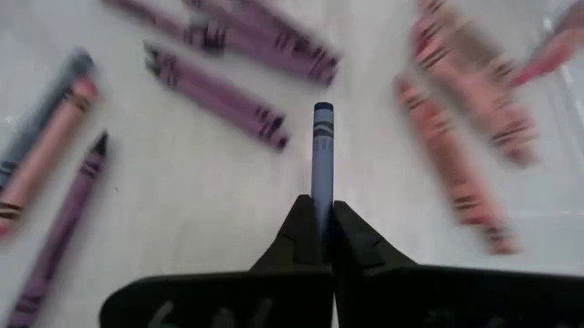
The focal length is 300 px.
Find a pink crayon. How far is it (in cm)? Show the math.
Pixel: (35, 168)
Edge pixels: (32, 149), (53, 163)
Span in pixels = √((53 - 32)² + (163 - 149)²) = 25 px
True span ≈ 1.2 cm
Distance from the camera = focal length · true span / span in pixels = 300 · 1.2 / 25 = 14.4 cm
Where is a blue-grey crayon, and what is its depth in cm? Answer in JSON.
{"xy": [78, 66], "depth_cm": 16.3}
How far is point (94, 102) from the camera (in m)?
0.160
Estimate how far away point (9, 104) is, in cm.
15.8
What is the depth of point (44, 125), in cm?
15.0
